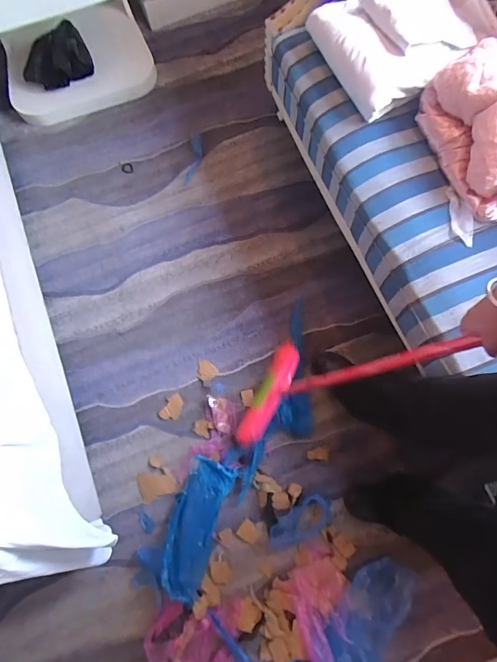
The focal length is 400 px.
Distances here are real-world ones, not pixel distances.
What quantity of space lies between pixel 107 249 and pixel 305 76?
797 mm

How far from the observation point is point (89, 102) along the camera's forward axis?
55.70 inches

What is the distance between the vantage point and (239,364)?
1.247 meters

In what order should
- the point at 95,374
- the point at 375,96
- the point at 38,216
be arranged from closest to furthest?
the point at 375,96 → the point at 95,374 → the point at 38,216

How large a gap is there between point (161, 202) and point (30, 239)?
458 millimetres

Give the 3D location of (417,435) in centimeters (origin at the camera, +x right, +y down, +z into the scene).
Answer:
(38.5, 23.8, 90.2)

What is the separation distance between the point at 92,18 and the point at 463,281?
144.2 cm

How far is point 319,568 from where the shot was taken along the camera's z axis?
105.7 cm

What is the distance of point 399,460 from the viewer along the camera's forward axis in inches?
45.14

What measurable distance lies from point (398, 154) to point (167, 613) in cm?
126.0

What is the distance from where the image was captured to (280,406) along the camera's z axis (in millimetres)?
1104

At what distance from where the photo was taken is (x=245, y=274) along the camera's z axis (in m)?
1.307

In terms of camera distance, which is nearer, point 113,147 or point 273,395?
point 273,395

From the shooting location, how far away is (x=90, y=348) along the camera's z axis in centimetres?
126.1

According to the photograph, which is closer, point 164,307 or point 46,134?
point 164,307

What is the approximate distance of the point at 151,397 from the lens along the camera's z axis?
1221 mm

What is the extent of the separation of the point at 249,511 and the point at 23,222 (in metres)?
1.193

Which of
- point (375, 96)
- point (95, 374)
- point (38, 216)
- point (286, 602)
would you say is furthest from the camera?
point (38, 216)

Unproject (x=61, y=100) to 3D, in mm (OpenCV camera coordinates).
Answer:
(-665, -820, 1405)

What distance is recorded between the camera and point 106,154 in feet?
4.680

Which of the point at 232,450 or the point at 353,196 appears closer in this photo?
the point at 353,196

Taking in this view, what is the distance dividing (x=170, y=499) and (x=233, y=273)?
0.724 metres

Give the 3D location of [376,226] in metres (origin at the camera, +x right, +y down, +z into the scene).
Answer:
(0.304, -0.248, 0.943)
